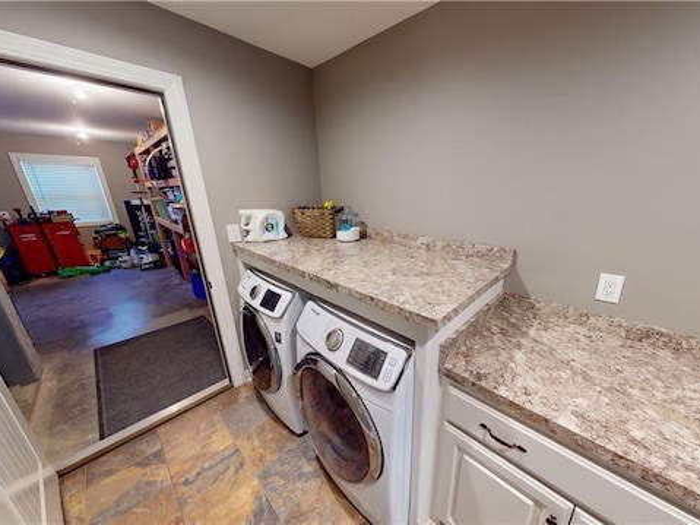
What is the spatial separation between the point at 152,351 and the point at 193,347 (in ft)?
1.00

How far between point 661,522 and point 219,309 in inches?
79.7

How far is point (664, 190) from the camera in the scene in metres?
0.72

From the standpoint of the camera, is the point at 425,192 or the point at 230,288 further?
the point at 230,288

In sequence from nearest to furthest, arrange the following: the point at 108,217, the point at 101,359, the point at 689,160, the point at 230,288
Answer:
1. the point at 689,160
2. the point at 230,288
3. the point at 101,359
4. the point at 108,217

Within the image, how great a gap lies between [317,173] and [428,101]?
102cm

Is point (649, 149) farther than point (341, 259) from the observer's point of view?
No

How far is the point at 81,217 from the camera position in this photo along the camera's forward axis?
19.3 feet

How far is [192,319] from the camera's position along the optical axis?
3051mm

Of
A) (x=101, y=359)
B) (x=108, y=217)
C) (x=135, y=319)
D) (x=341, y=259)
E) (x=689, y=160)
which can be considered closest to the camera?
(x=689, y=160)

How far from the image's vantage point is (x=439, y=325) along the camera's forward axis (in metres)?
0.74

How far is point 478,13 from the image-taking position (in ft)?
3.47

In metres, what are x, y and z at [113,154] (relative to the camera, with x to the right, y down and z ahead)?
(-4.19, -2.01, 5.87)

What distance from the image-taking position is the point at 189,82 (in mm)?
1538

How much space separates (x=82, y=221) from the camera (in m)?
5.85

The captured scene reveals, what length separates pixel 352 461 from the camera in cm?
112

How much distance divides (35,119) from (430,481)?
567 centimetres

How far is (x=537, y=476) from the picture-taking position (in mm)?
653

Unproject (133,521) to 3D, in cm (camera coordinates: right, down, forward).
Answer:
(-87, 109, 132)

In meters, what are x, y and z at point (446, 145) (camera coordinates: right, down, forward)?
(0.51, -0.59, 1.29)

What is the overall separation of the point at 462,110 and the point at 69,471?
2.60 m

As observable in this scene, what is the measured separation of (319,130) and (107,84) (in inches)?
41.8

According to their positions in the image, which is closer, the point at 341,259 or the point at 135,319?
the point at 341,259
